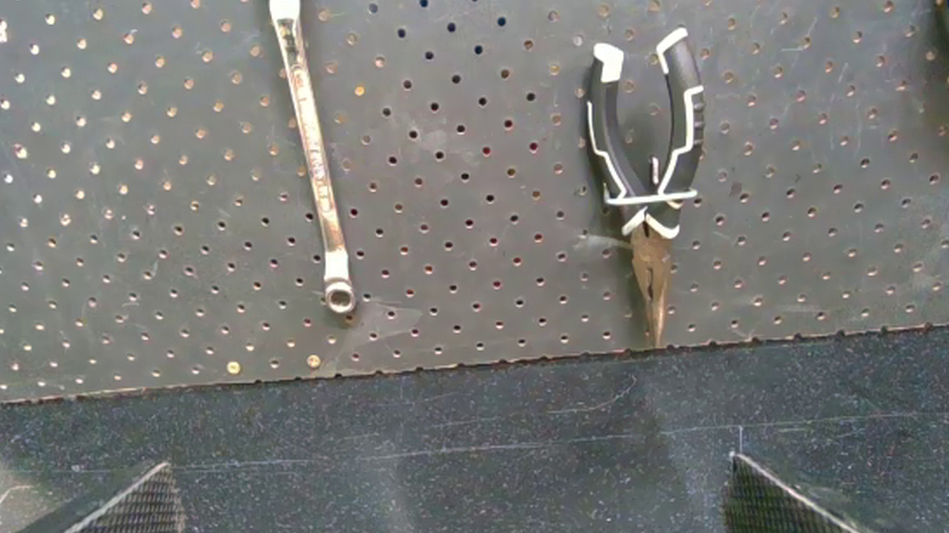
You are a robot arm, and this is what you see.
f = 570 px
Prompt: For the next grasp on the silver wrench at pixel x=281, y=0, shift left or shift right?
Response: left

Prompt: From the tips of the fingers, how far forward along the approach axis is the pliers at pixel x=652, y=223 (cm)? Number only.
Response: 21.4

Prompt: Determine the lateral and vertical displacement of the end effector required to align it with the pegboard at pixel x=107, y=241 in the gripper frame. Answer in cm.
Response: left: 21.1, then down: 5.2

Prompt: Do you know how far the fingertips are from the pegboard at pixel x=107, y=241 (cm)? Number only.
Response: 31.3

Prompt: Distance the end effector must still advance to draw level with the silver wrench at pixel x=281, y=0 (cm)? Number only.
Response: 22.4

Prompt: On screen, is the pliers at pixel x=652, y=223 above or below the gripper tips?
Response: above

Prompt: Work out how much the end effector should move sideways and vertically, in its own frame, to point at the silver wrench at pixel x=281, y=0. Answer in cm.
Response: left: 8.9, then up: 7.5

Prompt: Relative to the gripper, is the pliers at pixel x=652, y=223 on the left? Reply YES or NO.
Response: NO

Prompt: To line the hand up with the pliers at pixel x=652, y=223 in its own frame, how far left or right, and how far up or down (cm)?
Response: right: 9.8, then down: 2.9

